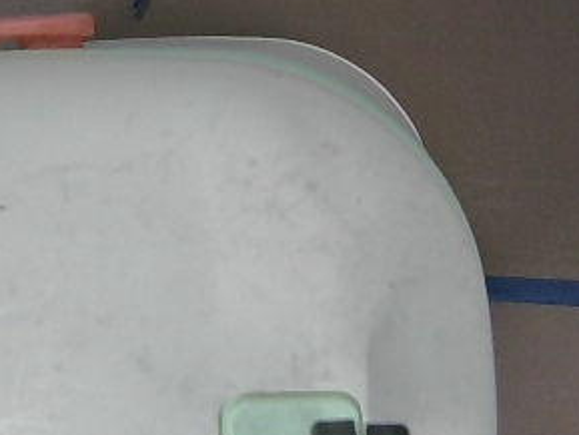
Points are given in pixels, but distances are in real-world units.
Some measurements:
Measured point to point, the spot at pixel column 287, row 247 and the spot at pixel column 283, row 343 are 2 cm apart.
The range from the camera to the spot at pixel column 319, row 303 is 17 cm.
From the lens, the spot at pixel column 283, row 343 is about 17 cm away.
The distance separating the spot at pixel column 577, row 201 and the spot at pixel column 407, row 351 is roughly 19 cm.
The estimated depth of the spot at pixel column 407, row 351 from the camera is 17 cm.
